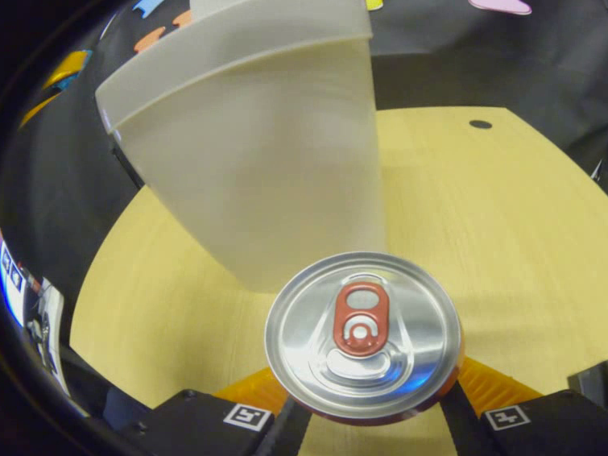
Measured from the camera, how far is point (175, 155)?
0.152m

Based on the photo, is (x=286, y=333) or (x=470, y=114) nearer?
(x=286, y=333)

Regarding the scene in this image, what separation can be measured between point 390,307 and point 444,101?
68.9 centimetres

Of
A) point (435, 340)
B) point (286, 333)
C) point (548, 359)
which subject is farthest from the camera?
point (548, 359)

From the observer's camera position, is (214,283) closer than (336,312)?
No

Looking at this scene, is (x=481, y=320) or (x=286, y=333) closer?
(x=286, y=333)

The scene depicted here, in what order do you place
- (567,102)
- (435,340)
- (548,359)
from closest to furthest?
(435,340), (548,359), (567,102)

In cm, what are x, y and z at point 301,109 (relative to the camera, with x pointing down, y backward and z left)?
(-7.1, -12.5, 0.6)

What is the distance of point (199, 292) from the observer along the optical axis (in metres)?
0.325

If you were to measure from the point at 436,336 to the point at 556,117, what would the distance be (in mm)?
796

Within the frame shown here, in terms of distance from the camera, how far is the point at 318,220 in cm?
19.1

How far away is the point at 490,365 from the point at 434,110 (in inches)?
25.25

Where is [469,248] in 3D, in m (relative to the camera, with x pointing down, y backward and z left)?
(0.025, -0.240, -0.180)

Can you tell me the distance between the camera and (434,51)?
41.5cm

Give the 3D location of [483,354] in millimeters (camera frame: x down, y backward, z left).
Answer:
(129, -157, -148)

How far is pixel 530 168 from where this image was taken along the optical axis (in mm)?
290

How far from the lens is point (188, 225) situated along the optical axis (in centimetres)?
20.8

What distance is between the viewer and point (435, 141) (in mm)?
418

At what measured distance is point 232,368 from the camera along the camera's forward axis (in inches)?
9.15

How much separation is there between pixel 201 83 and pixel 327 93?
0.073 meters

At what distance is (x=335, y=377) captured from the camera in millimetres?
76

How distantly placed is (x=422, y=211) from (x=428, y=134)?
25.4 centimetres

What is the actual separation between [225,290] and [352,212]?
8.47 inches
